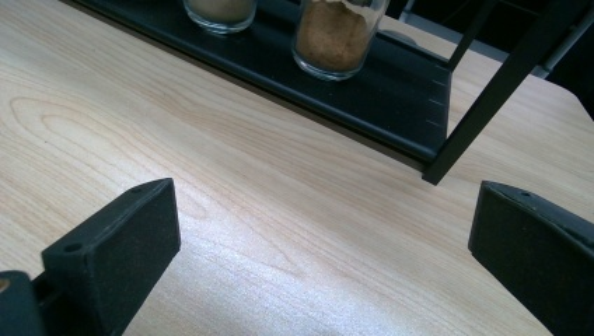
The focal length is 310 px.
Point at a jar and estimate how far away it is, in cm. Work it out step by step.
Location: (336, 28)
Edges: (294, 40), (371, 40)
Span in pixels = 371 - 294 = 77 px
Actual span ~ 5.6 cm
Depth = focal length * actual span / span in pixels = 310 * 5.6 / 77 = 22.5 cm
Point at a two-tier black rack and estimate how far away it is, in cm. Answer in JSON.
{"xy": [387, 105], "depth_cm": 23.1}
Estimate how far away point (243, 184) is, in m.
0.156
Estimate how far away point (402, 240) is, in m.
0.155
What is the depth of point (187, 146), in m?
0.166
